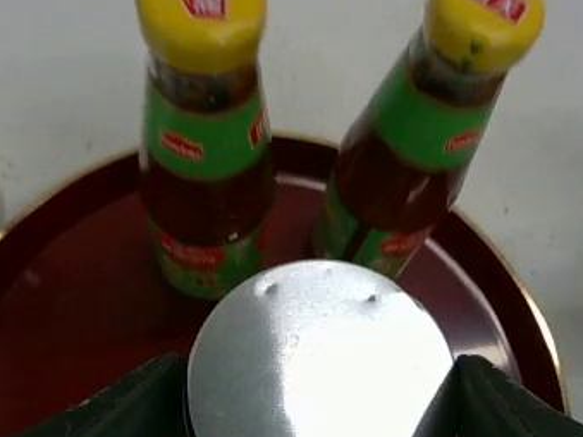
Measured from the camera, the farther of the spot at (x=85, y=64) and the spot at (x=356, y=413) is the spot at (x=85, y=64).
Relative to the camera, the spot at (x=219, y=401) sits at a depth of 133 mm.
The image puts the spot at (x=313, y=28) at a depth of 424 mm.
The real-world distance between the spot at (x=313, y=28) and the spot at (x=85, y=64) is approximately 136 mm.
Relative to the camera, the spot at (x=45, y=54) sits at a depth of 394 mm.
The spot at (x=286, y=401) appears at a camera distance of 133 mm.
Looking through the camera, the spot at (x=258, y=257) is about 312 mm away.
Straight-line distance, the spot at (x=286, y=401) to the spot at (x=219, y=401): 13 mm.
